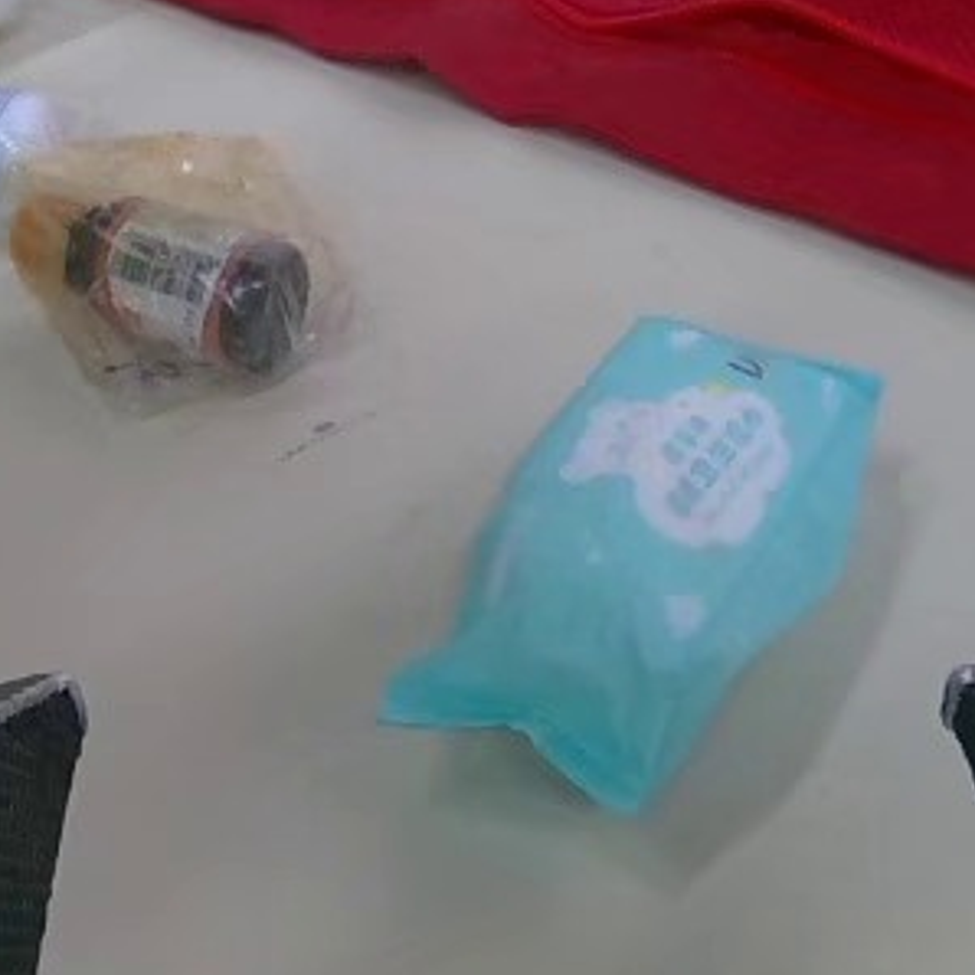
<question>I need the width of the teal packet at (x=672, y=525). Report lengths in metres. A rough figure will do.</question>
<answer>approx. 0.05 m</answer>
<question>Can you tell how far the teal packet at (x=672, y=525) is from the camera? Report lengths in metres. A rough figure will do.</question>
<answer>approx. 0.18 m</answer>
